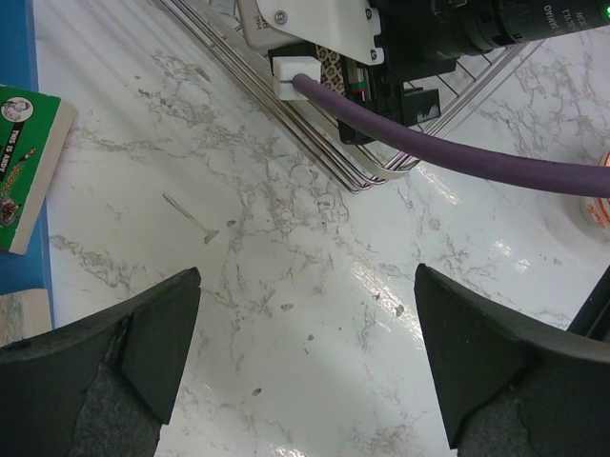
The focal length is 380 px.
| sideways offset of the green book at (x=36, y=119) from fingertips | 8.6 in to the left |
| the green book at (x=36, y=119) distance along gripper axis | 7.0 in |
